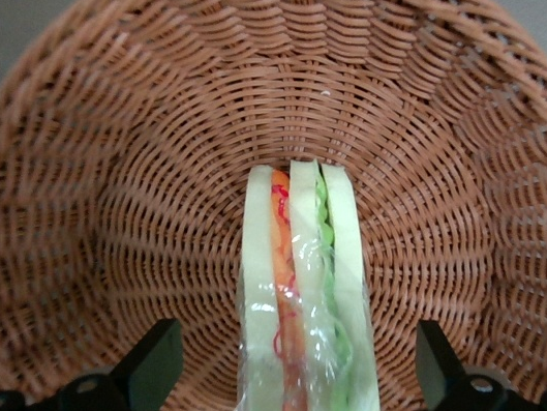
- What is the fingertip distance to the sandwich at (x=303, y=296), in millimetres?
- 18 millimetres.
